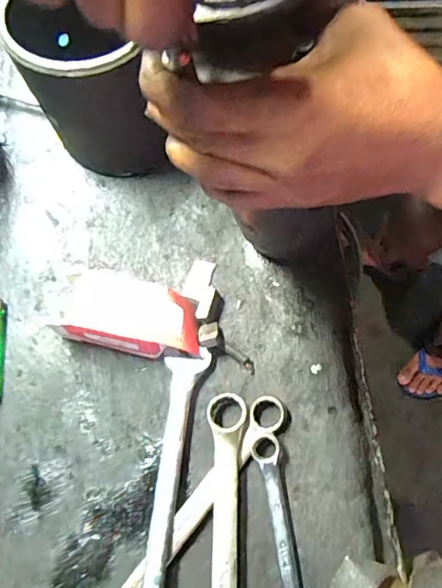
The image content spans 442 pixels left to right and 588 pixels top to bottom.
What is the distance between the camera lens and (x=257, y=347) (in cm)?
37.9

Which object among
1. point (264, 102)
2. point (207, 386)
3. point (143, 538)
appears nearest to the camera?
point (264, 102)

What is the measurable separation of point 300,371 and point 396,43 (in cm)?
23.2

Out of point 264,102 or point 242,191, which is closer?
point 264,102

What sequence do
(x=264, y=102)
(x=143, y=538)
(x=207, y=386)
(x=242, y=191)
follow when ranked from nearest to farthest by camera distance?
(x=264, y=102), (x=242, y=191), (x=143, y=538), (x=207, y=386)

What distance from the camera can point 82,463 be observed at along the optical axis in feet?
1.22

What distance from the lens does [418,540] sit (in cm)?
100.1

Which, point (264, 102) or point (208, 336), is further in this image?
point (208, 336)

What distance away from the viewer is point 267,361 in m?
0.38

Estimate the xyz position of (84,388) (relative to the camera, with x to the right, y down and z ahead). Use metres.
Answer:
(-0.097, 0.070, 0.387)

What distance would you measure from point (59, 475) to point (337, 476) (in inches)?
7.68

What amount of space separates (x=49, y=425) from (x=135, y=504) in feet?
0.28

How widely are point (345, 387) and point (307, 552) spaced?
112mm

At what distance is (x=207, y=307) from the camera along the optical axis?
1.252ft

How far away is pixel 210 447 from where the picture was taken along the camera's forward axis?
1.185 ft

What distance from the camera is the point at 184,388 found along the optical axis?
372mm

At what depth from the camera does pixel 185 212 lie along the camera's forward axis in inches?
16.74

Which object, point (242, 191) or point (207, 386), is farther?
point (207, 386)

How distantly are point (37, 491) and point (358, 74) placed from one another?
0.34m

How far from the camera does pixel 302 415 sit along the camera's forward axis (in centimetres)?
35.8

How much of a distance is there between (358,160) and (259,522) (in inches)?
9.74

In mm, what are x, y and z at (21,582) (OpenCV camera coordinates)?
(-125, 187, 346)

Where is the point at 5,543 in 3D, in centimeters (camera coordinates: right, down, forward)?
(-13.9, 16.6, 35.6)
